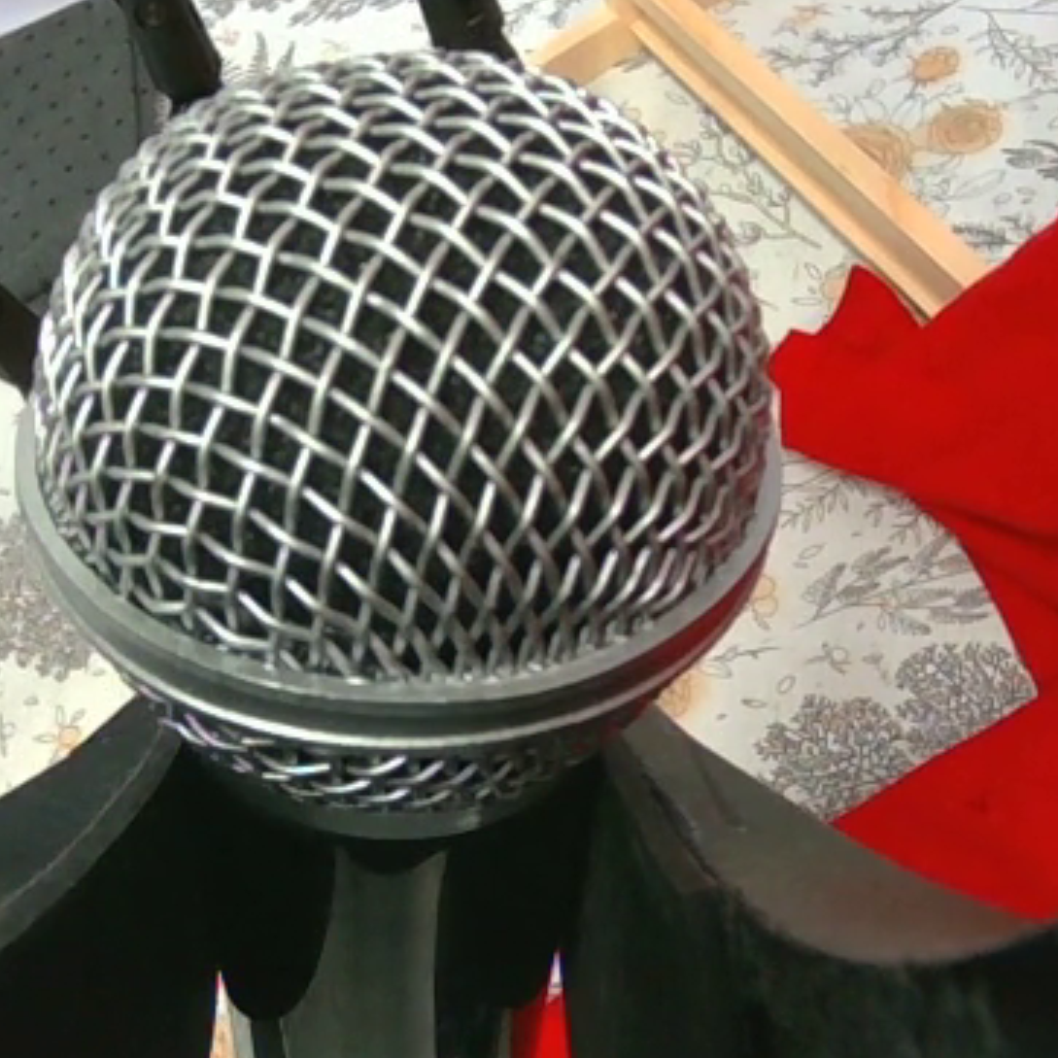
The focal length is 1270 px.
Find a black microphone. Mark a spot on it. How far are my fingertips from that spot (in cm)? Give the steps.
Where the fingertips would meet: at (390, 668), depth ≈ 14.9 cm
Black microphone: at (403, 380), depth ≈ 7.5 cm
Ahead = object depth − fingertip depth = 7.5 − 14.9 = -7.4 cm
Right of the fingertips ≈ 0.1 cm
Down from the fingertips ≈ -2.6 cm
Straight-line distance = √(ahead² + right² + down²) = √((-7.4)² + 0.1² + (-2.6)²) = 7.8 cm
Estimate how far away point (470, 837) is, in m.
0.11
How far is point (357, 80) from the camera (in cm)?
8.3
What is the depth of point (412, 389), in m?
0.07
